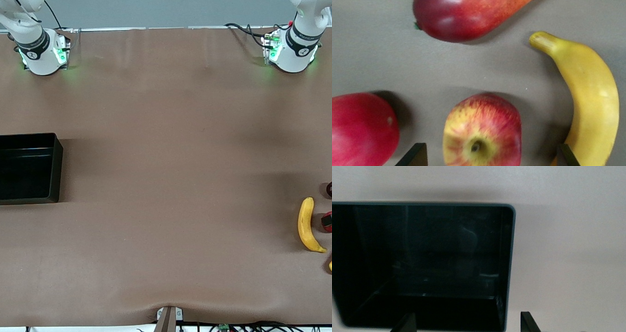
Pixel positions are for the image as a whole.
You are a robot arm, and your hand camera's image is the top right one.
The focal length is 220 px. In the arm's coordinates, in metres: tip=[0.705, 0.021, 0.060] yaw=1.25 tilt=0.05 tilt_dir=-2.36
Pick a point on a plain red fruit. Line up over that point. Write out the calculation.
Plain red fruit: at (353, 135)
Spot straight below the gripper: (492, 154)
Error right in the picture ≈ -0.110 m
Error up in the picture ≈ 0.014 m
Picture right, in the arm's axes = (cos(yaw), sin(yaw)) = (cos(1.25), sin(1.25)) = (0.315, 0.949)
Picture up, in the arm's axes = (-sin(yaw), cos(yaw)) = (-0.949, 0.315)
Move = error right × picture right + error up × picture up = -0.110 × (0.315, 0.949) + 0.014 × (-0.949, 0.315) = (-0.048, -0.100) m
New position = tip + move = (0.705, 0.021) + (-0.048, -0.100) = (0.657, -0.079) m
Distance to move = √((-0.048)² + (-0.100)²) = 0.111 m
Lined up already (within 0.02 m)? 0.111 ≥ 0.02, so no
